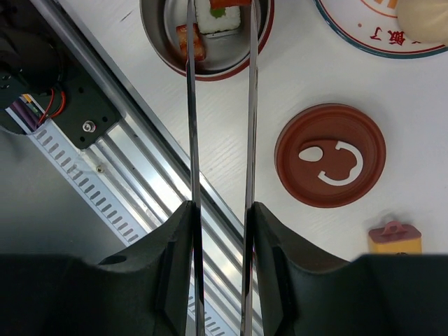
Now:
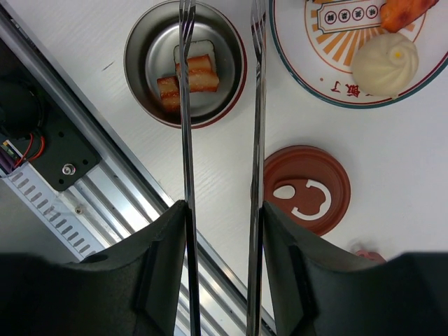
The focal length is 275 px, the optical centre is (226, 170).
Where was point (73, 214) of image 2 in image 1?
[95, 173]
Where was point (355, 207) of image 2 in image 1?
[389, 174]
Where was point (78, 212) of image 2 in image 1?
[99, 171]
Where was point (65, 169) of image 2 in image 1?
[85, 125]
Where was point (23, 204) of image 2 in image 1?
[48, 162]
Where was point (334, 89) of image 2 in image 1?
[374, 36]
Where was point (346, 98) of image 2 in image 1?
[387, 46]
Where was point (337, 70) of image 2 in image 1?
[379, 14]
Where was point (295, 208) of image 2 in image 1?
[322, 172]
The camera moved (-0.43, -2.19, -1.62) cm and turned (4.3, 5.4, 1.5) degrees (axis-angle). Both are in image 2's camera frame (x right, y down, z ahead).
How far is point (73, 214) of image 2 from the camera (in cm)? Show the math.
Match in image 1: (95, 173)
Lens distortion: small
With the camera's turn undone = (95, 173) rotated by (-4.3, -5.4, -1.5) degrees = (61, 198)
Parallax in y = 198 - 214 = -16 px
Pixels from centre = 198 - 170 = 28 px
Depth = (focal length * move down - pixels from centre * move ahead) / parallax = (275 * (-2.19) - 28 * (-1.62)) / (-16) = (-602.25 - (-45.36)) / (-16) = -556.89 / (-16) = 34.8 cm
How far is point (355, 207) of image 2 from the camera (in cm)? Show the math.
Match in image 1: (389, 174)
Lens distortion: small
With the camera's turn undone = (389, 174) rotated by (-4.3, -5.4, -1.5) degrees = (356, 190)
Parallax in y = 190 - 207 = -17 px
Pixels from centre = 190 - 170 = 20 px
Depth = (focal length * move down - pixels from centre * move ahead) / parallax = (275 * (-2.19) - 20 * (-1.62)) / (-17) = (-602.25 - (-32.4)) / (-17) = -569.85 / (-17) = 33.5 cm
